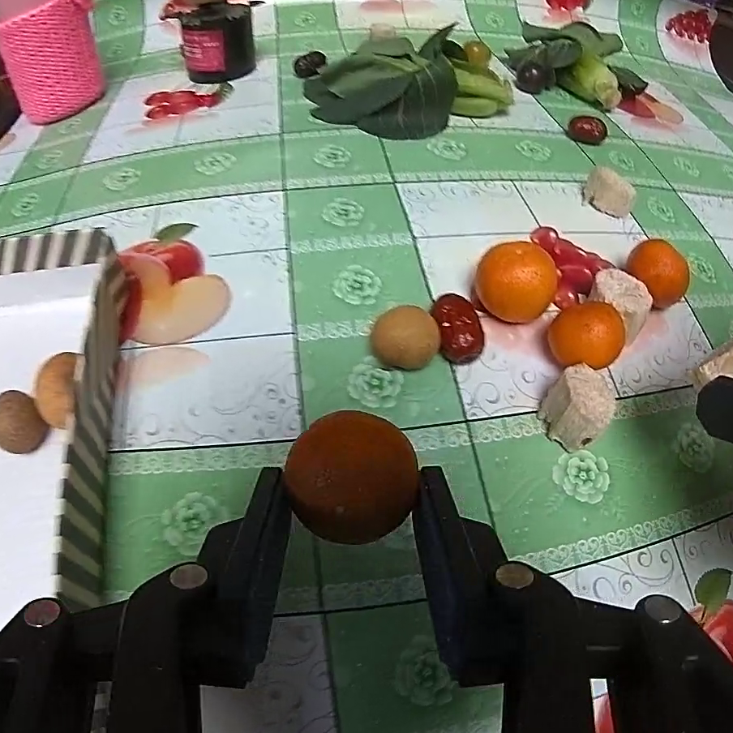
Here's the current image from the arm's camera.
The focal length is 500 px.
(1) Compared with the beige round chunk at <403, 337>, does the rough brown fruit at <353, 469> have more room between it and the photo's top edge?
Solution: yes
(2) For an observer way out past the rough brown fruit at <353, 469> and the beige round chunk, facing the camera, which would be the foreground object, the rough brown fruit at <353, 469> or the beige round chunk?
Solution: the beige round chunk
